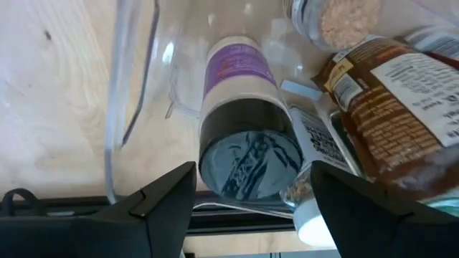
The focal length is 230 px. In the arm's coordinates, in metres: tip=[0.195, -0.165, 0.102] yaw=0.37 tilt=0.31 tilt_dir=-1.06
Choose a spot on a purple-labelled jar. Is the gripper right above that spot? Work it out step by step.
Purple-labelled jar: at (247, 129)
Where the gripper would land: (252, 169)
Error right in the image ~ -0.005 m
Error up in the image ~ 0.029 m
Image right, in the arm's axes = (cos(yaw), sin(yaw)) = (cos(0.37), sin(0.37)) = (0.932, 0.362)
Image up, in the arm's axes = (-sin(yaw), cos(yaw)) = (-0.362, 0.932)
Move = error right * image right + error up * image up = -0.005 * (0.932, 0.362) + 0.029 * (-0.362, 0.932) = (-0.015, 0.025) m
New position = tip + move = (0.195, -0.165) + (-0.015, 0.025) = (0.180, -0.140) m
Length of the move = sqrt((-0.015)**2 + 0.025**2) = 0.029 m
Lined up (within 0.02 m)? 0.029 >= 0.02, so no
